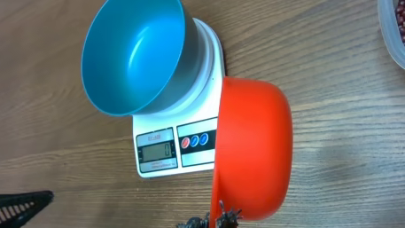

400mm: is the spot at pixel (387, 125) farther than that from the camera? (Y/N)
N.

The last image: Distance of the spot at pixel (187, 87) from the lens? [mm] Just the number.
351

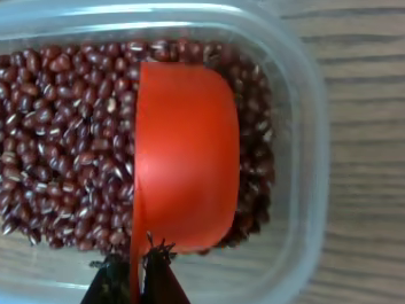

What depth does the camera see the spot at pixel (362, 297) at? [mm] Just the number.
210

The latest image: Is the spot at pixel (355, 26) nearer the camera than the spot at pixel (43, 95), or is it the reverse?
spot at pixel (43, 95)

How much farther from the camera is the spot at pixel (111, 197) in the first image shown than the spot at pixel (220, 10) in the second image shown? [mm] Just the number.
281

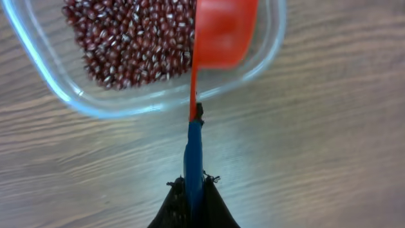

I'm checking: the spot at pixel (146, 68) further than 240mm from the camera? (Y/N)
N.

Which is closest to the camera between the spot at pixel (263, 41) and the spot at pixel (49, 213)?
spot at pixel (263, 41)

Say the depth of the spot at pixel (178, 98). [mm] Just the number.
221

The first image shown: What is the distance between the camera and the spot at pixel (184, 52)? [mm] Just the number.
307

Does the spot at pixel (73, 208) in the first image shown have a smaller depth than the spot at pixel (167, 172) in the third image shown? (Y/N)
N.

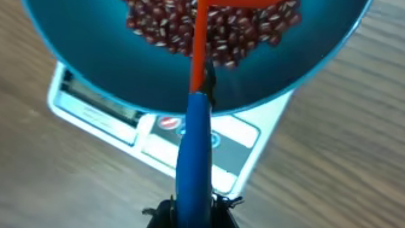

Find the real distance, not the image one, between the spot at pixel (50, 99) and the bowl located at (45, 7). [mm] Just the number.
112

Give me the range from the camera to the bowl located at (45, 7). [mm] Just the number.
185

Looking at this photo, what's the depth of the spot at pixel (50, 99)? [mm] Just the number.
283

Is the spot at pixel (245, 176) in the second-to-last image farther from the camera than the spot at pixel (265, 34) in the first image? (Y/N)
N.

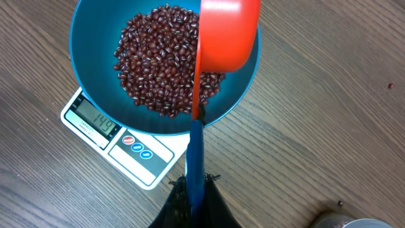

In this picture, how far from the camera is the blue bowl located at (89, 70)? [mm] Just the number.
188

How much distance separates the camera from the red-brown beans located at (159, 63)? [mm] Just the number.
219

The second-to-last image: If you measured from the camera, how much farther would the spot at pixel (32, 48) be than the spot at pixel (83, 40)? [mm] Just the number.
101

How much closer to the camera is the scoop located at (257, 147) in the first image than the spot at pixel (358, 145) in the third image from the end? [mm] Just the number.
154

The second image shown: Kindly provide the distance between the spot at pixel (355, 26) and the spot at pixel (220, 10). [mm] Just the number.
61

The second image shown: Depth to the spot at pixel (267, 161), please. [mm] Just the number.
161

